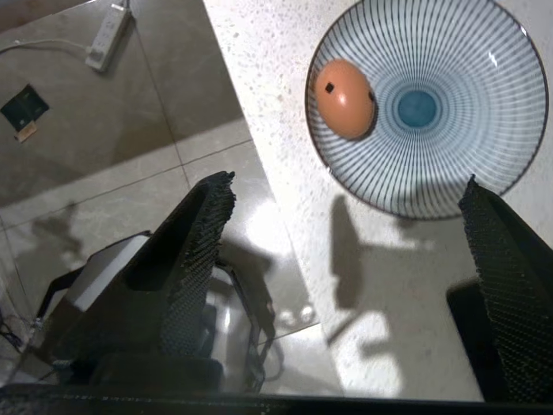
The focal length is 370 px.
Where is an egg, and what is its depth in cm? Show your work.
Pixel: (343, 99)
Endpoints: (334, 60), (354, 140)
Apparent size = √((354 − 334)² + (140 − 60)²) = 82 px
Physical size ≈ 5.9 cm
Distance = focal length × physical size / apparent size = 370 × 5.9 / 82 = 26.6 cm
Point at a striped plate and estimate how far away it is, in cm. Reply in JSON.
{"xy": [494, 51], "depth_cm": 28.5}
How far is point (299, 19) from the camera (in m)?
0.311
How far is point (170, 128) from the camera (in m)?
1.172
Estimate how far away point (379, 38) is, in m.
0.291
